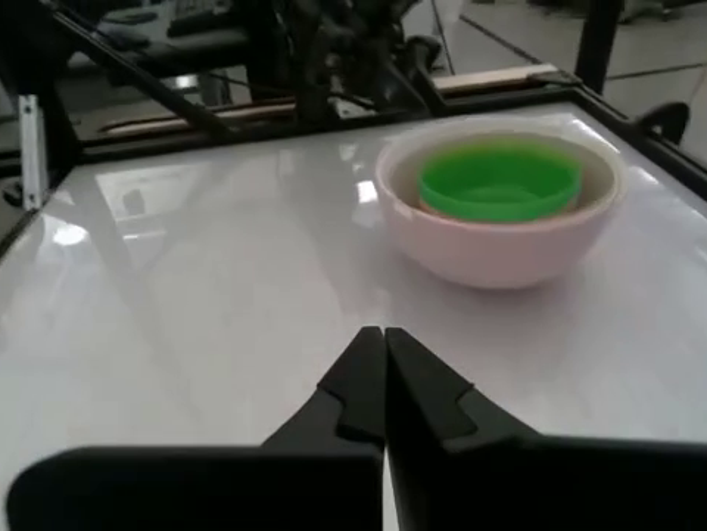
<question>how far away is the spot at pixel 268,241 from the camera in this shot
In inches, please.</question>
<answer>20.2</answer>
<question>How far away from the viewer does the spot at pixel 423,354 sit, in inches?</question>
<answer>3.5</answer>
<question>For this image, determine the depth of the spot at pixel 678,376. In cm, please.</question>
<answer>35.2</answer>
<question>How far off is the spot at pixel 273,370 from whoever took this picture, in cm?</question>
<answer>36.9</answer>
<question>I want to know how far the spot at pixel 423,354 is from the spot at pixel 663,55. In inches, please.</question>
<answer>151.7</answer>
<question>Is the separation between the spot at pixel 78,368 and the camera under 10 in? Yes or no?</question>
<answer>no</answer>
